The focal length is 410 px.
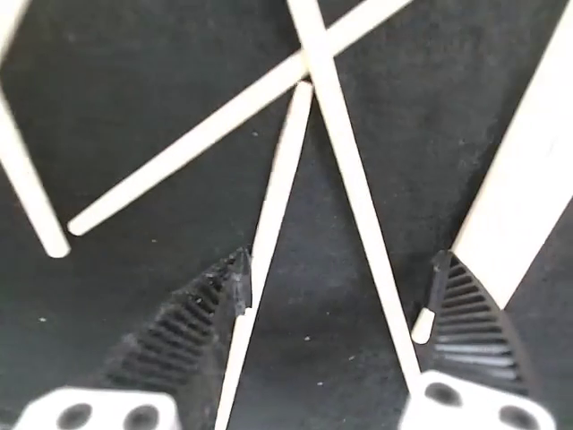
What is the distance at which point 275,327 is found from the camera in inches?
5.61

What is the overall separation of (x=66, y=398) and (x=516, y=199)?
0.404 feet

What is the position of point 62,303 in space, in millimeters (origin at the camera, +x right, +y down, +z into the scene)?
(-73, 31, 137)

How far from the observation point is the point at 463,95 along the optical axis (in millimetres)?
107

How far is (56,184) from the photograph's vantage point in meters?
0.118

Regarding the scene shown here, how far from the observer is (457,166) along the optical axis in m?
0.116

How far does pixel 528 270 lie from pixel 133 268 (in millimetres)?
128

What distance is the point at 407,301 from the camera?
137mm

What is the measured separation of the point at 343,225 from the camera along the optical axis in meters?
0.124

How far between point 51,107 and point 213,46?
4.7cm

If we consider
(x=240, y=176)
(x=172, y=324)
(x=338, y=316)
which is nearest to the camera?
(x=172, y=324)

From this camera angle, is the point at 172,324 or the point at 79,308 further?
the point at 79,308

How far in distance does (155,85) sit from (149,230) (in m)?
0.044

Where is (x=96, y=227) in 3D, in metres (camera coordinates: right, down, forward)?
(-0.056, 0.005, 0.124)

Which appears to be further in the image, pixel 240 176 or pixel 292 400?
pixel 292 400

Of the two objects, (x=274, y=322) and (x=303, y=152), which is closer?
(x=303, y=152)

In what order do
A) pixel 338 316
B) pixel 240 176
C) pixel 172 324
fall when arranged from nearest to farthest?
1. pixel 172 324
2. pixel 240 176
3. pixel 338 316

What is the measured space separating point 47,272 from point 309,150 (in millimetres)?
93

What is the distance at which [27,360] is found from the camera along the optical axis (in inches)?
5.83

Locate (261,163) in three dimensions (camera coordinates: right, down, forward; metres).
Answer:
(-0.006, -0.013, 0.115)

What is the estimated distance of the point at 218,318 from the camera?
0.332ft

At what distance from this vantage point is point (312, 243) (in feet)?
0.417
